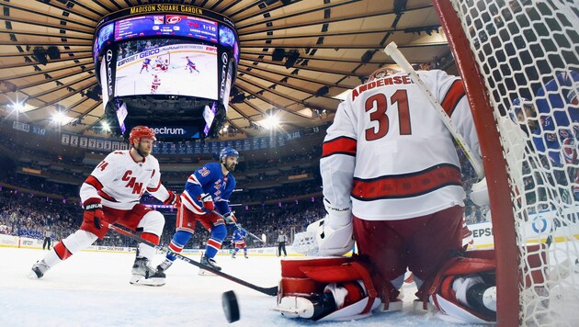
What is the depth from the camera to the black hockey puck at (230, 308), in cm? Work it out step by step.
Opposite edges: (227, 291), (234, 322)
Physical span parallel to the image plane ~ 13.0 cm
Apparent span = sqrt((234 - 227)**2 + (322 - 291)**2) = 32 px
Focal length ~ 380 px
Distance = focal length * physical span / apparent span = 380 * 13.0 / 32 = 154.4 cm
